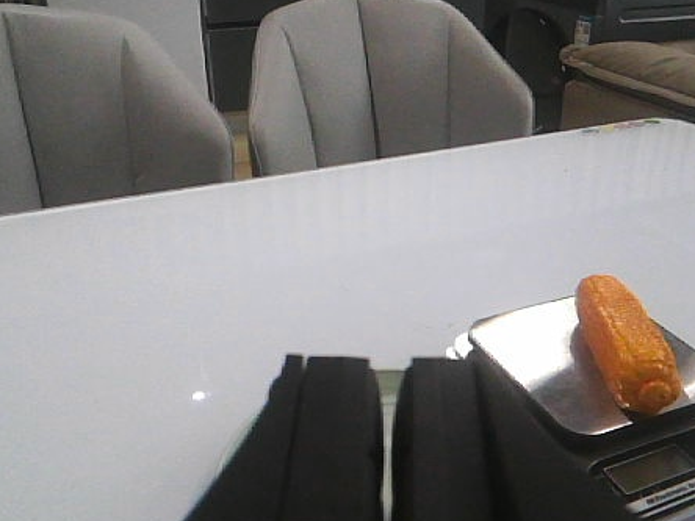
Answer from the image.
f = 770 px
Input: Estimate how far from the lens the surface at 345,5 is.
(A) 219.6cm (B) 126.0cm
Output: (B) 126.0cm
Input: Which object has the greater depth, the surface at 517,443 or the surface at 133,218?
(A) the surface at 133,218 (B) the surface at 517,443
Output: (A) the surface at 133,218
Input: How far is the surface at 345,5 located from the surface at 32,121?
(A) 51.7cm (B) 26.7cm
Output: (A) 51.7cm
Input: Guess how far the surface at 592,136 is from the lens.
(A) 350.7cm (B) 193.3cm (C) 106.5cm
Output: (C) 106.5cm
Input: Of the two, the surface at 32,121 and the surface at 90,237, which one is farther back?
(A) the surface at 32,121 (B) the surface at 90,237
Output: (A) the surface at 32,121
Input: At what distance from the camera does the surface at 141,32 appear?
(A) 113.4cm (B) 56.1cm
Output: (A) 113.4cm
